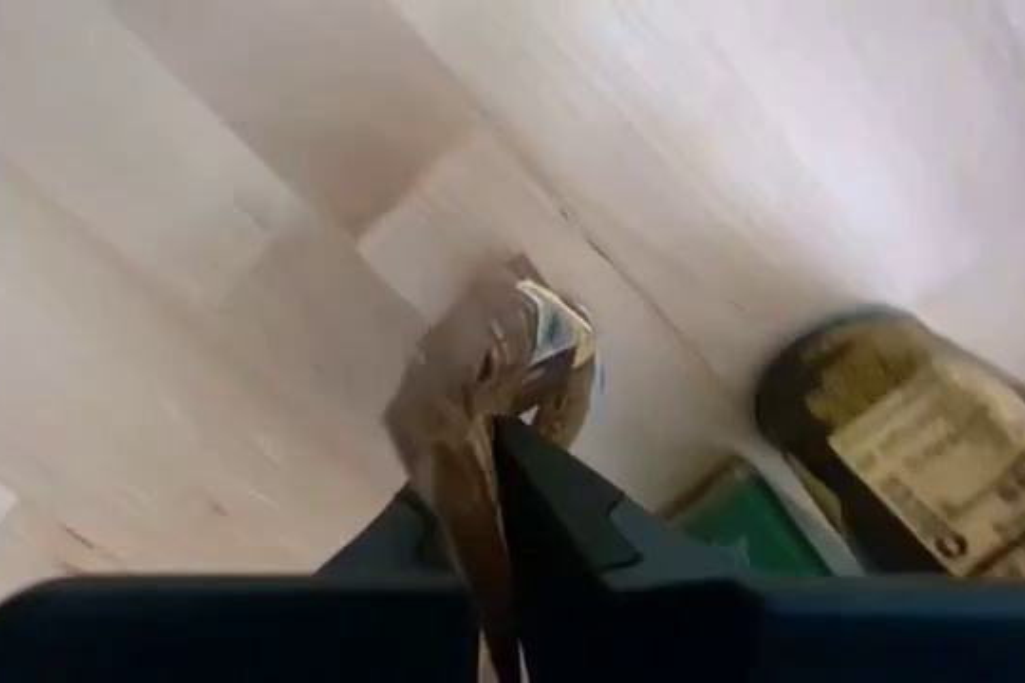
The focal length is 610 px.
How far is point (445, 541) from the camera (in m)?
0.06
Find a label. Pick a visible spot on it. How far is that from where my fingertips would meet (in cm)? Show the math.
Where the fingertips would meet: at (488, 442), depth ≈ 10.9 cm
Label: at (938, 446), depth ≈ 11.7 cm
Ahead = object depth - fingertip depth = 11.7 - 10.9 = 0.8 cm
Right of the fingertips ≈ 8.8 cm
Down from the fingertips ≈ 0.3 cm
Total distance = √(ahead² + right² + down²) = √(0.8² + 8.8² + 0.3²) = 8.8 cm
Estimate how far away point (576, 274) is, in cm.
15.8
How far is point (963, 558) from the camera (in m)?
0.10
